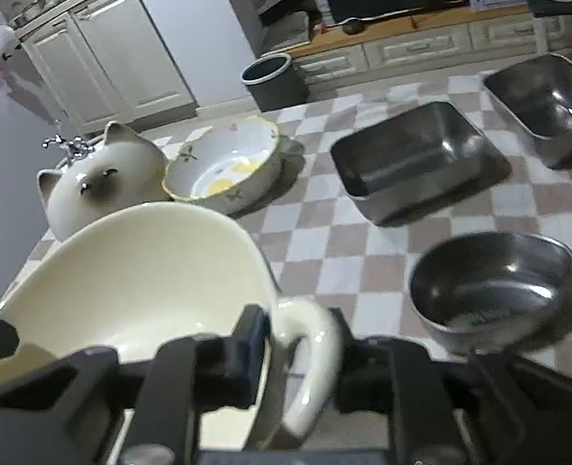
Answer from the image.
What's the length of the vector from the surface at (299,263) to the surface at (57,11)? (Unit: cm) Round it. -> 259 centimetres
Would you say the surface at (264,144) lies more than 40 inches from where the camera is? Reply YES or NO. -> NO
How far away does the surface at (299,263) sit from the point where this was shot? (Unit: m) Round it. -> 0.45 metres
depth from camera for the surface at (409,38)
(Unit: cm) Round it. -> 196 centimetres
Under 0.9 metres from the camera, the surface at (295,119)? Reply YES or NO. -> YES
